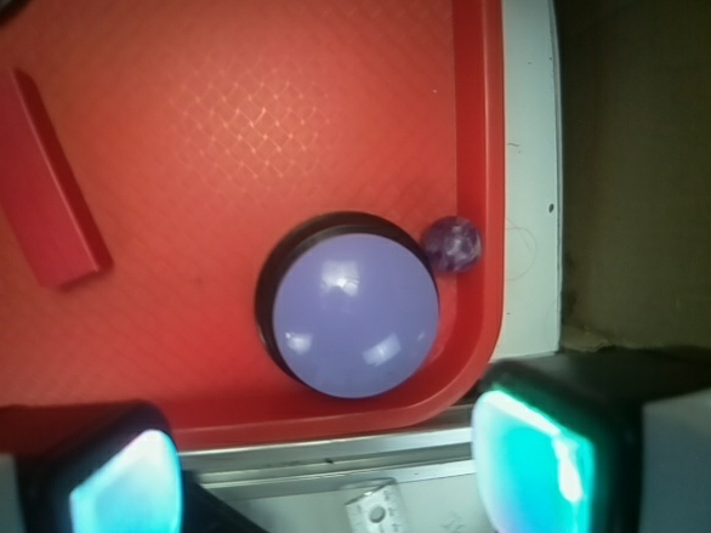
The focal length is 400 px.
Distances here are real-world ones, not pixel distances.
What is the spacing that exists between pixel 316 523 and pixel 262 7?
25.5cm

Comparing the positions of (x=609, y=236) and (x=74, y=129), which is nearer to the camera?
(x=74, y=129)

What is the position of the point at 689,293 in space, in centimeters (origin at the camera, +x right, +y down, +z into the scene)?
(14.0, 1.1, 16.3)

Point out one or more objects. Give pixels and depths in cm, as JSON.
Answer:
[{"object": "small dark purple marble", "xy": [453, 243], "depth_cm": 17.5}]

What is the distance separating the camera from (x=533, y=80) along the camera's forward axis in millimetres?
205

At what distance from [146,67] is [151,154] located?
3.8cm

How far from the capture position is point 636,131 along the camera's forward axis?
180mm

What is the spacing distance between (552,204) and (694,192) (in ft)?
0.21

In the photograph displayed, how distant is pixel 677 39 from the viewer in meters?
0.15

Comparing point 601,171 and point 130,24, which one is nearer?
point 130,24

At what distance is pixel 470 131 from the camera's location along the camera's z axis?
189 millimetres

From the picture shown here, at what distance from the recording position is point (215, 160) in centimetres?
17.7

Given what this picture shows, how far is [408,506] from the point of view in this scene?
0.21 meters

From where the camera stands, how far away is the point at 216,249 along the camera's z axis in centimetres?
18.1

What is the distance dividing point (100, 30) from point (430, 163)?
16.0 cm

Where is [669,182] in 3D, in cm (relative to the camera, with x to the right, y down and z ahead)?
(13.4, -3.6, 16.8)

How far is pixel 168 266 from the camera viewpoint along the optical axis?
0.18 meters
